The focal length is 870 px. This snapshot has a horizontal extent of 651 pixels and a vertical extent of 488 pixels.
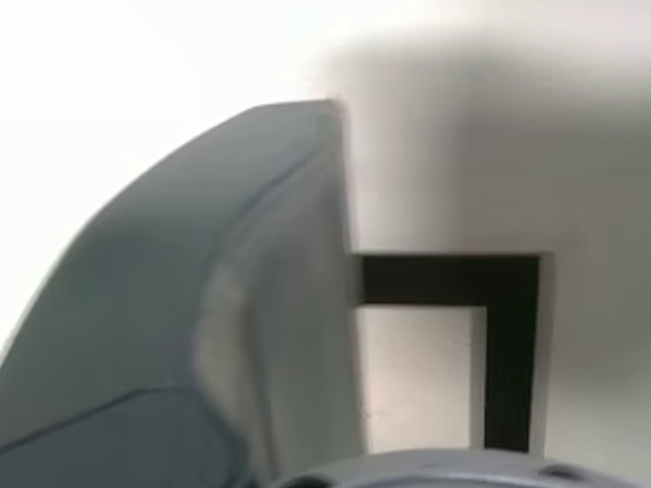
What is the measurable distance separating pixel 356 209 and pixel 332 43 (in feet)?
0.151

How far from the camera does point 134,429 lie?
7.2 cm

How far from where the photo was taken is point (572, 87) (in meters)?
0.204

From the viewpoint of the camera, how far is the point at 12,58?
21.9cm

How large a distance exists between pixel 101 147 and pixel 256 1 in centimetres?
6.0

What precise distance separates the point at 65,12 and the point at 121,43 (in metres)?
0.015

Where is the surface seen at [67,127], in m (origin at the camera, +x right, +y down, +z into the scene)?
(-0.068, -0.031, 0.227)

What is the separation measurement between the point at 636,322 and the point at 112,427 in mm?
194

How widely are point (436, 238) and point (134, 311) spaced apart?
0.156 meters

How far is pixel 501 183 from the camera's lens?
220 millimetres

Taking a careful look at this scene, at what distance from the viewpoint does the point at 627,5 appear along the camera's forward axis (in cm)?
19.2

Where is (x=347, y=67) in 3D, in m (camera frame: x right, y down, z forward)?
(0.005, -0.043, 0.209)

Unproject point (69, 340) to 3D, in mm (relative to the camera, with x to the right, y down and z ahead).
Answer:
(-24, 9, 81)

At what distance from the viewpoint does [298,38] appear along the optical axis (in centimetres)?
20.6

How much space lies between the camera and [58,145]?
231mm

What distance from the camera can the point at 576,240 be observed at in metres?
0.226

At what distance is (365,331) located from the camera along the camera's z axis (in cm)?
25.1

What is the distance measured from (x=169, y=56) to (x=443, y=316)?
0.103 m
